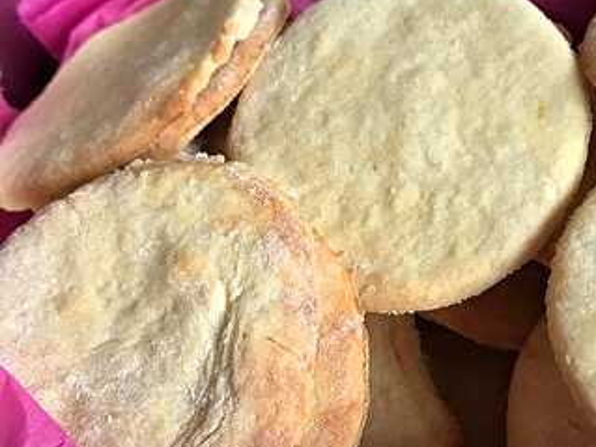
1. Estimate how far from the lens the pale biscuit at 423,131 is.
Around 33.3cm
